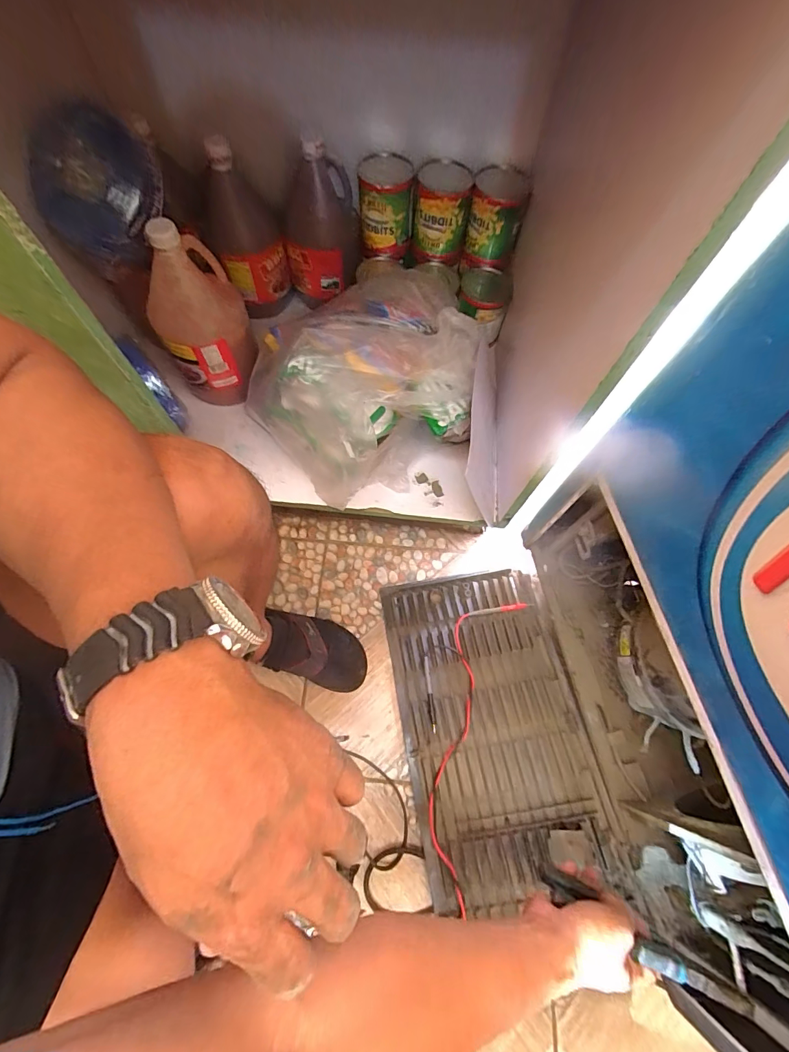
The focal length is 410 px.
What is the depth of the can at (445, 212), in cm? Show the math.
Endpoints: (448, 159), (437, 263)
Physical size ~ 19.5 cm
Size in pixels = sqrt((448 - 437)**2 + (263 - 159)**2) = 105 px
Distance = focal length * physical size / size in pixels = 410 * 19.5 / 105 = 76.1 cm
